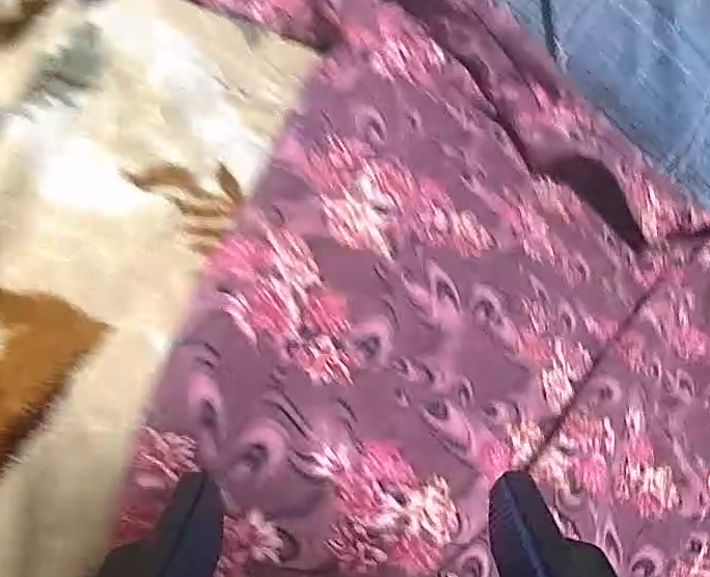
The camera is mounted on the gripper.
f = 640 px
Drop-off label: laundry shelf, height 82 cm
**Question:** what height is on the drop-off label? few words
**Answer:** 82 cm

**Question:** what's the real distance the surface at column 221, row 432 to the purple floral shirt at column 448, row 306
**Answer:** 13.4 cm.

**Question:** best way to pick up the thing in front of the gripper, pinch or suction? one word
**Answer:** Pinch

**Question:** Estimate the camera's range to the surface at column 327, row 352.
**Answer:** 25.9 cm.

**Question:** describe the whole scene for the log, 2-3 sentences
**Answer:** A purple floral cloth, likely a garment, is spread out under the gripper and fills most of the view. To its left is a cream fuzzy textile with brown markings, and a blue surface shows at the top right. The two dark fingers at the bottom are apart and the image is a bit blurry.

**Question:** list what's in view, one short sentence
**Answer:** A purple cloth with pink flowers, a cream and brown fuzzy blanket or rug, a blue surface in the top right corner, and two dark gripper fingers.

